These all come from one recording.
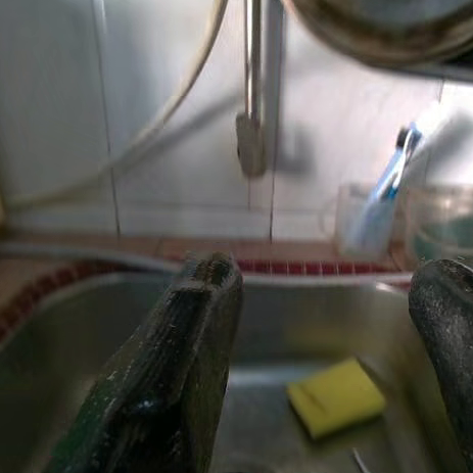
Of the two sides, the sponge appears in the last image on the right.
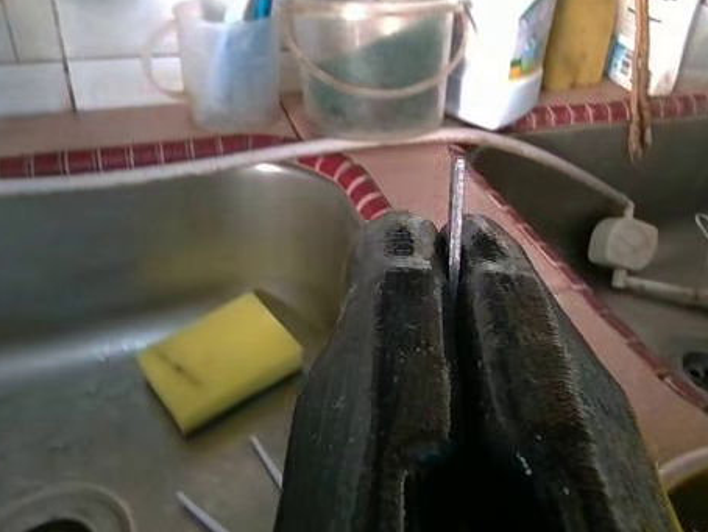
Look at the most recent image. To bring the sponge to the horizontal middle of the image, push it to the right.
